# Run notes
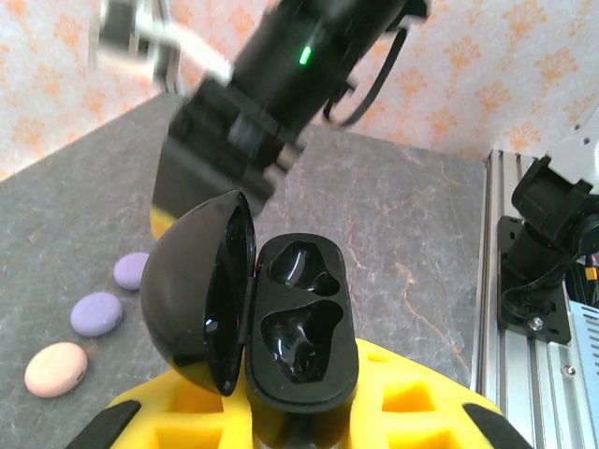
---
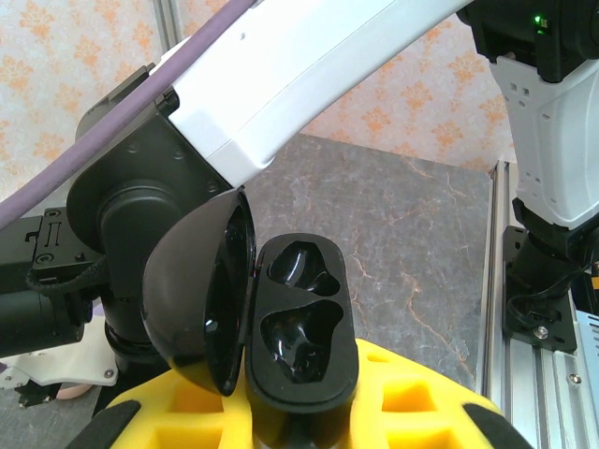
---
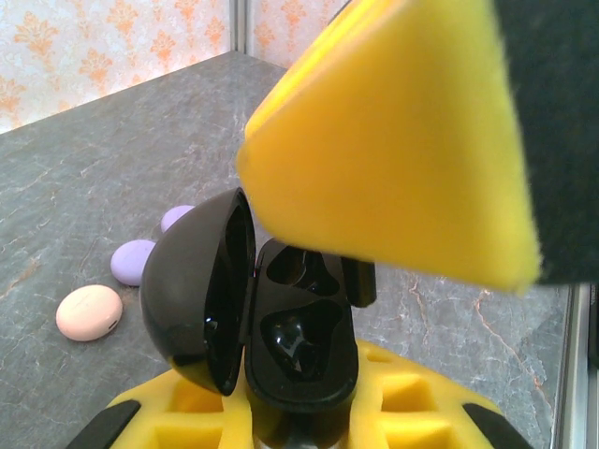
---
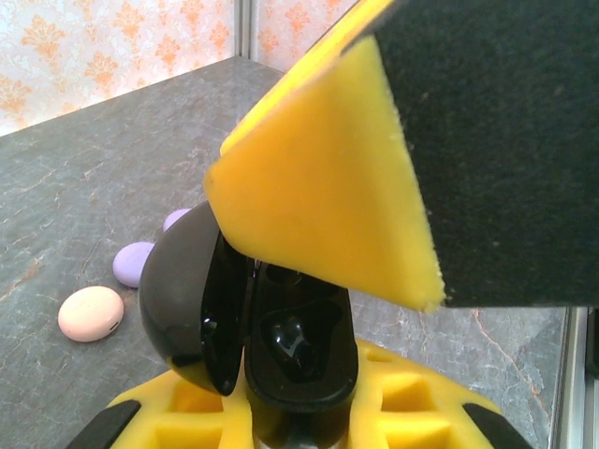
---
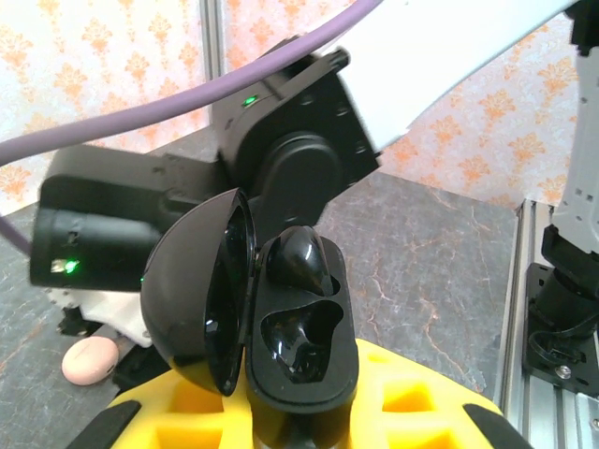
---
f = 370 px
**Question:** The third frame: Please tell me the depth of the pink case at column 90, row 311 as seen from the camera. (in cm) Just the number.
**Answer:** 30.0

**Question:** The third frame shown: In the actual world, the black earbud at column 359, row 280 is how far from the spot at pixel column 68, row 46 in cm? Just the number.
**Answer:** 65.3

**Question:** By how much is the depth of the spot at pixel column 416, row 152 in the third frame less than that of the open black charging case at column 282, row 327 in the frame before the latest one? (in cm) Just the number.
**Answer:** 3.2

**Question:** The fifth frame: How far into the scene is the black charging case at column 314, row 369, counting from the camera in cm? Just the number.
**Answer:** 6.7

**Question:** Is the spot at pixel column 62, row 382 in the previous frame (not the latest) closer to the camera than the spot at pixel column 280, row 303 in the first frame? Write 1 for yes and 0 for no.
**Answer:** 0

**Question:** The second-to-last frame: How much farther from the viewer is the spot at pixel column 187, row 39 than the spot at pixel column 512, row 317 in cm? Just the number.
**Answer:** 34.8

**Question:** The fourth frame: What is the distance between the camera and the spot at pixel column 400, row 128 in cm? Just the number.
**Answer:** 3.8

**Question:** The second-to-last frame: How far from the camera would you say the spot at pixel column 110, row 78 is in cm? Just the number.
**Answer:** 62.3

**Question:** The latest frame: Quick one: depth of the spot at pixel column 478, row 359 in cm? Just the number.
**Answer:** 40.0

